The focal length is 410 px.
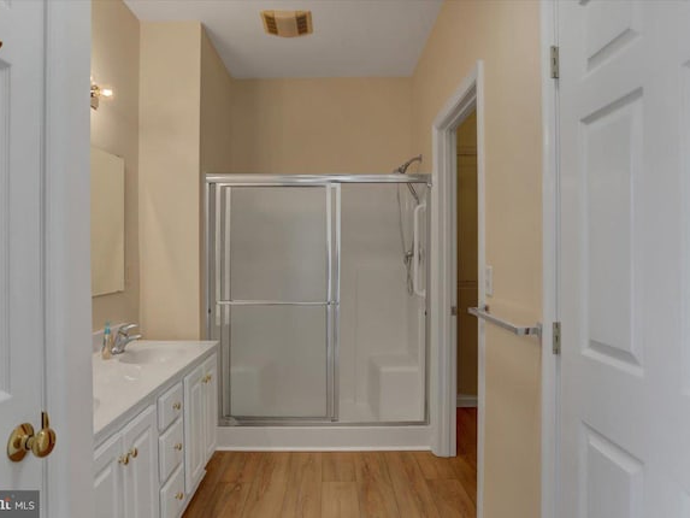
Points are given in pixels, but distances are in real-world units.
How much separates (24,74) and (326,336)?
8.03 feet

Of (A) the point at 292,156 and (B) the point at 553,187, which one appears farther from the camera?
(A) the point at 292,156

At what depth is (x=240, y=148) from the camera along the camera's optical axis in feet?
12.3

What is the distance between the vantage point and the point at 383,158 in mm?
3758

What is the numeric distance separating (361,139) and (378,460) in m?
2.63

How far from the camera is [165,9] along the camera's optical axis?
8.48 ft

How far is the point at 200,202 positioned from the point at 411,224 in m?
1.49

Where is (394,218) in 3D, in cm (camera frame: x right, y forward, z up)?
(36, 306, 30)

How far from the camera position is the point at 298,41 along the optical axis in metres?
3.04

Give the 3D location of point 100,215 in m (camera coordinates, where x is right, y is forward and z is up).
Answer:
(-1.32, 2.21, 0.24)

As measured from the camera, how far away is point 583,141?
109 cm

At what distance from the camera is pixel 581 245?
1.09 meters

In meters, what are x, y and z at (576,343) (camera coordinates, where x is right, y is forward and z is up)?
(0.62, 1.12, -0.23)

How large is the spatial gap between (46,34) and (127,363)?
181cm

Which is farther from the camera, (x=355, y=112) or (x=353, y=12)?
(x=355, y=112)

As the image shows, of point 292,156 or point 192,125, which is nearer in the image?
point 192,125

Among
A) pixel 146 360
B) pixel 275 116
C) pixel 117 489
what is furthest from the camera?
pixel 275 116

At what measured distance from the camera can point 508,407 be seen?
1.59 metres

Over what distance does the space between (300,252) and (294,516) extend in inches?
64.2

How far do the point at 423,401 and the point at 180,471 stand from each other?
66.0 inches

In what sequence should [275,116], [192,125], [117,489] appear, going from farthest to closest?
[275,116]
[192,125]
[117,489]

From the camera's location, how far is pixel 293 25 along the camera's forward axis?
2.79m

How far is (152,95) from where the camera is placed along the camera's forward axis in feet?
8.95
